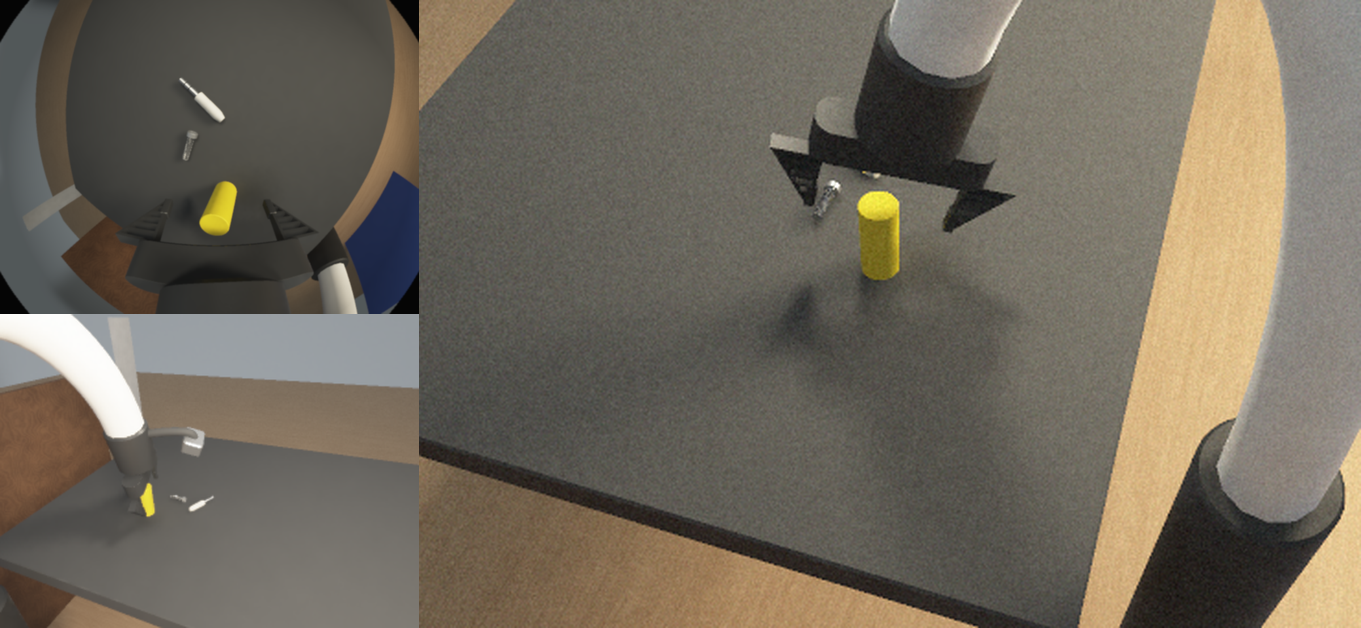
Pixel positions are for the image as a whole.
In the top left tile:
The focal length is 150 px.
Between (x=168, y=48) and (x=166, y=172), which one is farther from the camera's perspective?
(x=166, y=172)

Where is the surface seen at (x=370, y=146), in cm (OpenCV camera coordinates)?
(21.1, -1.3, 11.1)

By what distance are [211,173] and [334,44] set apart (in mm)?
224

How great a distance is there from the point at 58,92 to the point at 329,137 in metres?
2.520

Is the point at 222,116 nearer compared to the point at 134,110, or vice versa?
the point at 222,116

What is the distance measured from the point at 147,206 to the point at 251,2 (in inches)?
13.40

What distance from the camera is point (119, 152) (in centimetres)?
21.4

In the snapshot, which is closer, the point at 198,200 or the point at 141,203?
the point at 198,200

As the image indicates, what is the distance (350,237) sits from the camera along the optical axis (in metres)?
0.721

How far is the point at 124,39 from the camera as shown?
0.150m

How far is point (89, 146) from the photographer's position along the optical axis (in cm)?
23.7

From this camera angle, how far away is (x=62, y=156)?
4.817 feet

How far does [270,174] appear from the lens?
0.163 meters

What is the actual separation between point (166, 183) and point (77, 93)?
0.286 metres

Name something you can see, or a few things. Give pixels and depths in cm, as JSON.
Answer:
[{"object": "cylinder", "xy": [219, 209], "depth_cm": 12.9}, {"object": "bolt", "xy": [189, 144], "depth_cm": 16.6}, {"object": "plug", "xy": [204, 101], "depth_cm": 14.5}]

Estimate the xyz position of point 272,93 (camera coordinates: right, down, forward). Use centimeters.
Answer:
(6.5, -6.5, 13.4)

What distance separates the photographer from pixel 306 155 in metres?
0.144

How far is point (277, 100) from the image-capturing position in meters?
0.135
